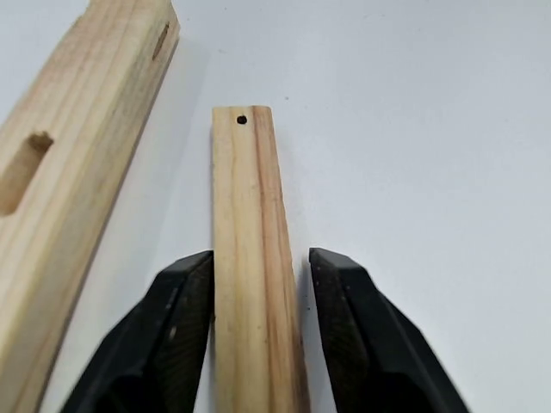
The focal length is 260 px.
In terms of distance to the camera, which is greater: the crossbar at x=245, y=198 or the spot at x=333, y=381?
the crossbar at x=245, y=198
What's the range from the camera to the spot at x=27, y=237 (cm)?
7.5 cm
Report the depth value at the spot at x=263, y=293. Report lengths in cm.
8.3 cm
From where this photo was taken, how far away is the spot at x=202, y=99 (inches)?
5.2 in
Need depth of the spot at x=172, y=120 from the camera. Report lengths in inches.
5.0 in
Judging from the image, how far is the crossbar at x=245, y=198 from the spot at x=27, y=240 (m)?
0.066 m
